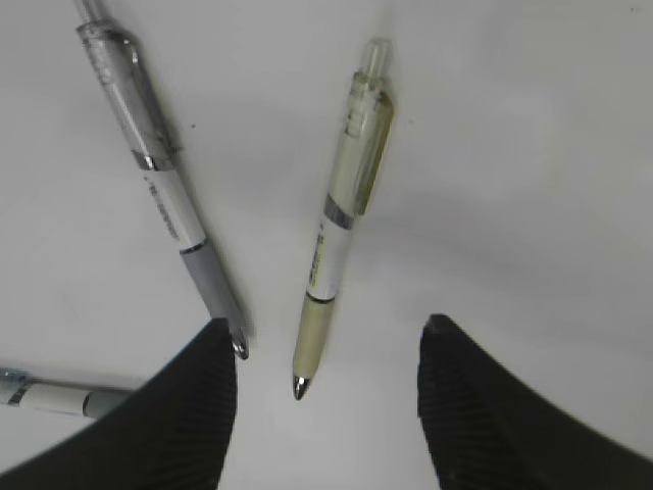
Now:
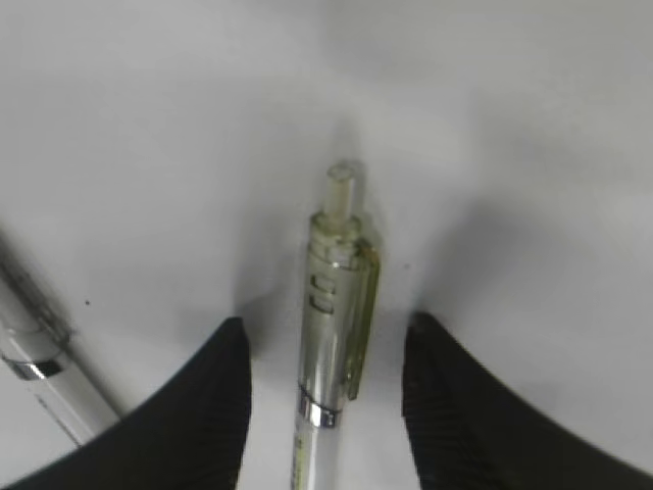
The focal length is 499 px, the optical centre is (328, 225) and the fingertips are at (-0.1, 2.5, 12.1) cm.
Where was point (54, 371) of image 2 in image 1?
[163, 168]
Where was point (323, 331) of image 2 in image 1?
[350, 151]
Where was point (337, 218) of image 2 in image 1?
[371, 73]
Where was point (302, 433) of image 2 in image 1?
[324, 231]
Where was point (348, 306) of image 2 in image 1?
[369, 136]
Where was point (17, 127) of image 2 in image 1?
out of view
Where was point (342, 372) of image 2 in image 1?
[357, 185]
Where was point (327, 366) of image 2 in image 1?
[348, 178]
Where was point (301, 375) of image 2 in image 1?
[330, 185]
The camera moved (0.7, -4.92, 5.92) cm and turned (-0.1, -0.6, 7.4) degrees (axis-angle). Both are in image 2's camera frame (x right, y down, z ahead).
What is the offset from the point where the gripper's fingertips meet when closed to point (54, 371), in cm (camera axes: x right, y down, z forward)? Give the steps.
Match in image 1: (163, 168)
Lens distortion: small
With the camera's turn undone = (163, 168) rotated by (0.1, 0.6, -7.4) degrees = (163, 189)
Parallax in y = 189 - 371 = -182 px
Pixels from centre = 189 - 225 = -36 px
Depth = (focal length · move down - pixels from centre · move ahead) / parallax = (499 · (-4.92) - (-36) · 5.92) / (-182) = (-2455.08 - (-213.12)) / (-182) = -2241.96 / (-182) = 12.3 cm
Right of the camera = (x - centre x) · depth / focal length = (54 - 328) · 12.3 / 499 = -6.8 cm
Down from the camera = (y - centre y) · depth / focal length = (371 - 225) · 12.3 / 499 = 3.6 cm
From the fingertips = (right, down, depth) - fingertips = (-6.8, 3.6, 12.3) - (-0.1, 2.5, 12.1) = (-6.7, 1.1, 0.2) cm
Would closing now pinch that exact spot? no
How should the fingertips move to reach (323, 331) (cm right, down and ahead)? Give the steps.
Match in image 1: (350, 151)
Lens distortion: small
With the camera's turn undone = (350, 151) rotated by (0.1, 0.6, -7.4) degrees = (345, 148)
Parallax in y = 148 - 331 = -183 px
Pixels from centre = 148 - 225 = -77 px
Depth = (focal length · move down - pixels from centre · move ahead) / parallax = (499 · (-4.92) - (-77) · 5.92) / (-183) = (-2455.08 - (-455.84)) / (-183) = -1999.24 / (-183) = 10.9 cm
Right of the camera = (x - centre x) · depth / focal length = (323 - 328) · 10.9 / 499 = -0.1 cm
Down from the camera = (y - centre y) · depth / focal length = (331 - 225) · 10.9 / 499 = 2.3 cm
From the fingertips = (right, down, depth) - fingertips = (-0.1, 2.3, 10.9) - (-0.1, 2.5, 12.1) = (0.0, -0.2, -1.2) cm
Would closing now pinch that exact spot? yes
